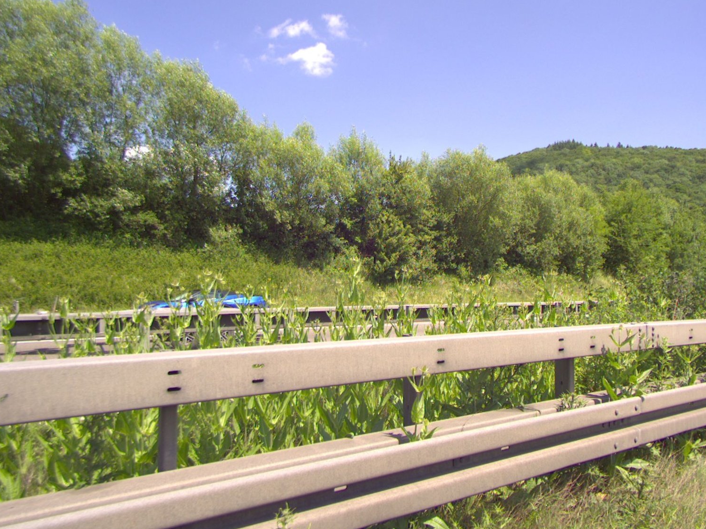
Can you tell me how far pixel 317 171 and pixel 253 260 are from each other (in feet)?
22.1

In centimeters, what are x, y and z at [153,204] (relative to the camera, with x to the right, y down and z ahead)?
(-1085, -316, 2520)

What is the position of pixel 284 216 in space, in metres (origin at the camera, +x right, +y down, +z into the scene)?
(-3.92, -2.59, 26.35)

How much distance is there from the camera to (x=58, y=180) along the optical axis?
75.3 feet

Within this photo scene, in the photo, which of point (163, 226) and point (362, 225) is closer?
point (163, 226)

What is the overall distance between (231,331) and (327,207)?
94.9ft

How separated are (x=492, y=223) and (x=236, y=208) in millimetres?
17381

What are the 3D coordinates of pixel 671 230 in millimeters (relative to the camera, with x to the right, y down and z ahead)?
(32580, -3374, 48174)

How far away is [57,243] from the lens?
68.8ft

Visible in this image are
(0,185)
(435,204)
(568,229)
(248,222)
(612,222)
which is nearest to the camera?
(0,185)

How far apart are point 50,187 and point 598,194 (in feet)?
169

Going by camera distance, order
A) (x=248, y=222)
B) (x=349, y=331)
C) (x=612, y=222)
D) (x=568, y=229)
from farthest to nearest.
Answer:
(x=612, y=222) → (x=568, y=229) → (x=248, y=222) → (x=349, y=331)

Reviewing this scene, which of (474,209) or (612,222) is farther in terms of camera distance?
(612,222)

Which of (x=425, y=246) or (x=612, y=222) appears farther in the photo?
(x=612, y=222)

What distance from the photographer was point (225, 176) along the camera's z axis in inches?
1133

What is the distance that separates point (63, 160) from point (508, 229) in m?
27.7

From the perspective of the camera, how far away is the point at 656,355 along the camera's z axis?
3454 mm

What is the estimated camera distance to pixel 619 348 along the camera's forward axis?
3.12 m

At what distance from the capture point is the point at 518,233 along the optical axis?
1510 inches

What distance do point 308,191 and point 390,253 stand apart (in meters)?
6.07

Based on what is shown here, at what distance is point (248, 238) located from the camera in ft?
91.8

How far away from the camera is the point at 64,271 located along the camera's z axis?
65.0ft

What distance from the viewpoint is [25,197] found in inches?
880
